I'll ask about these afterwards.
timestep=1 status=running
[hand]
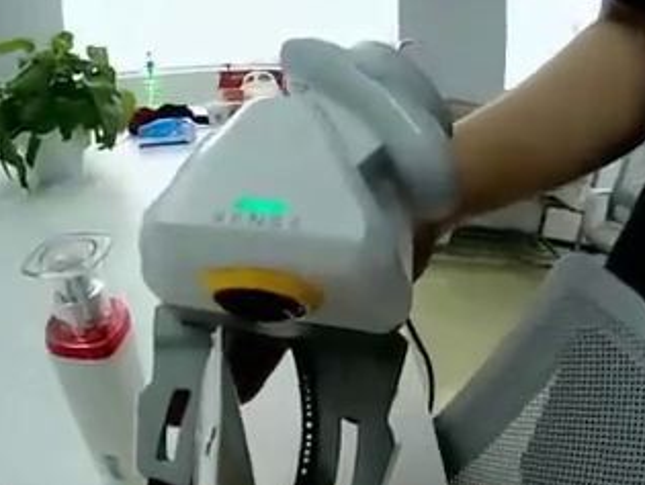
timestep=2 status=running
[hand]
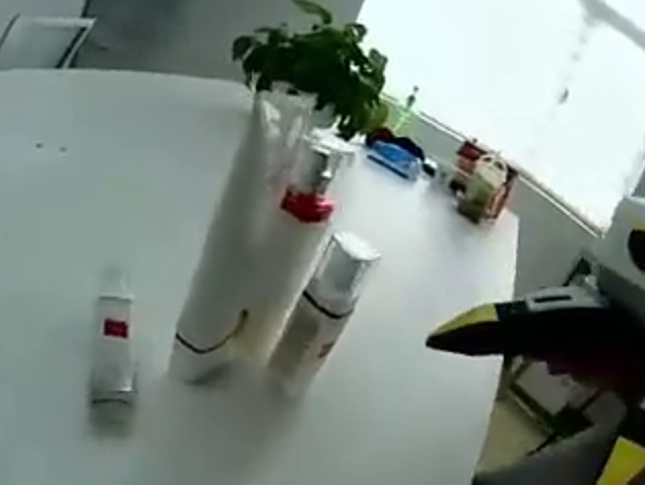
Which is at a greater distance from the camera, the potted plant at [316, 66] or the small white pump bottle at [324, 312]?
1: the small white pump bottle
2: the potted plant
2

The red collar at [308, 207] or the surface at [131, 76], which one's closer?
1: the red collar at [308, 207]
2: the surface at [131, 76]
1

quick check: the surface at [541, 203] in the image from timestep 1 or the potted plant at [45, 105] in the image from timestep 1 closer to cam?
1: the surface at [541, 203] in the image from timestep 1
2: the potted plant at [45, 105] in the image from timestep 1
2

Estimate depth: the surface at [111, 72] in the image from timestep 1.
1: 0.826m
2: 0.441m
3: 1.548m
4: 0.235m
1

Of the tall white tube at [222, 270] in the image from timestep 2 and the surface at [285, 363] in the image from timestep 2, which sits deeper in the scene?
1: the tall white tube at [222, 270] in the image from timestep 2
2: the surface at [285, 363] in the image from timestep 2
2

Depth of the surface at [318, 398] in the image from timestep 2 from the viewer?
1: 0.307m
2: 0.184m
1

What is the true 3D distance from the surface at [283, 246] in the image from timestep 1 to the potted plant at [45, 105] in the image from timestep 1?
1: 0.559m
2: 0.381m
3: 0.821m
3

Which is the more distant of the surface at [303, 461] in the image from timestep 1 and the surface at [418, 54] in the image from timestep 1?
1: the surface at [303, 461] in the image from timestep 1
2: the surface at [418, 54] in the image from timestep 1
2

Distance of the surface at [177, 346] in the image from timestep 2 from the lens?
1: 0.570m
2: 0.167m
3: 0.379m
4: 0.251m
4

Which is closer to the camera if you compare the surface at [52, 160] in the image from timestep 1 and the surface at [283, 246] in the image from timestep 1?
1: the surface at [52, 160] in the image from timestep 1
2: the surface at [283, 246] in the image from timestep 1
2

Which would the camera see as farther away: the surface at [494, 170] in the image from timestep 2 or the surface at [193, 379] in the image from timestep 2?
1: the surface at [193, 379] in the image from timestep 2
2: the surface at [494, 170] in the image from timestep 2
2

